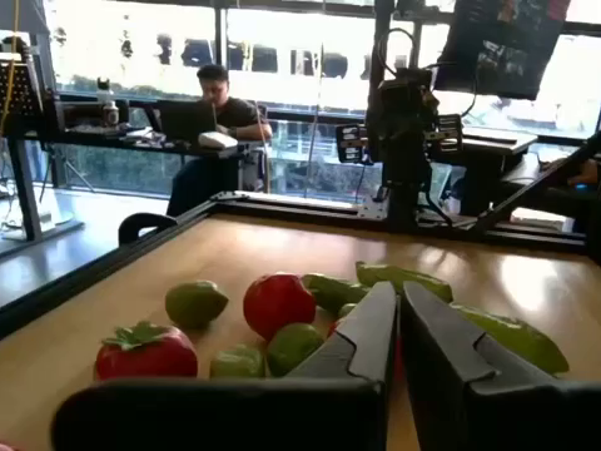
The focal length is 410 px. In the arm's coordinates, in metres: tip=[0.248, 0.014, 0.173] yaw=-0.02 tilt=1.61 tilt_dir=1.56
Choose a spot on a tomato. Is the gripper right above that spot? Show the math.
Tomato: pixel (149, 350)
Where the gripper would land: below the picture
Gap right in the picture ~ -0.151 m
Gap up in the picture ~ 0.146 m
Picture right, in the arm's axes = (cos(yaw), sin(yaw)) = (cos(-0.02), sin(-0.02)) = (1.000, -0.020)
Picture up, in the arm's axes = (-sin(yaw), cos(yaw)) = (0.020, 1.000)
Move = gap right * picture right + gap up * picture up = -0.151 * (1.000, -0.020) + 0.146 * (0.020, 1.000) = (-0.148, 0.149) m
Goal = tip + move = (0.248, 0.014) + (-0.148, 0.149) = (0.100, 0.163) m
Length of the move = sqrt((-0.148)**2 + 0.149**2) = 0.210 m
Lined up (within 0.02 m)? 0.210 >= 0.02, so no
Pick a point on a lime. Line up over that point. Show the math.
Lime: pixel (238, 362)
Where the gripper would land: below the picture
Gap right in the picture ~ -0.093 m
Gap up in the picture ~ 0.167 m
Picture right, in the arm's axes = (cos(yaw), sin(yaw)) = (cos(-0.02), sin(-0.02)) = (1.000, -0.020)
Picture up, in the arm's axes = (-sin(yaw), cos(yaw)) = (0.020, 1.000)
Move = gap right * picture right + gap up * picture up = -0.093 * (1.000, -0.020) + 0.167 * (0.020, 1.000) = (-0.090, 0.169) m
Goal = tip + move = (0.248, 0.014) + (-0.090, 0.169) = (0.158, 0.183) m
Length of the move = sqrt((-0.090)**2 + 0.169**2) = 0.191 m
Lined up to begin with (within 0.02 m)? 0.191 >= 0.02, so no
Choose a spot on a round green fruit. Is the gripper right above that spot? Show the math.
Round green fruit: pixel (197, 302)
Where the gripper would land: below the picture
Gap right in the picture ~ -0.165 m
Gap up in the picture ~ 0.269 m
Picture right, in the arm's axes = (cos(yaw), sin(yaw)) = (cos(-0.02), sin(-0.02)) = (1.000, -0.020)
Picture up, in the arm's axes = (-sin(yaw), cos(yaw)) = (0.020, 1.000)
Move = gap right * picture right + gap up * picture up = -0.165 * (1.000, -0.020) + 0.269 * (0.020, 1.000) = (-0.160, 0.272) m
Goal = tip + move = (0.248, 0.014) + (-0.160, 0.272) = (0.088, 0.286) m
Length of the move = sqrt((-0.160)**2 + 0.272**2) = 0.316 m
Lined up (within 0.02 m)? 0.316 >= 0.02, so no
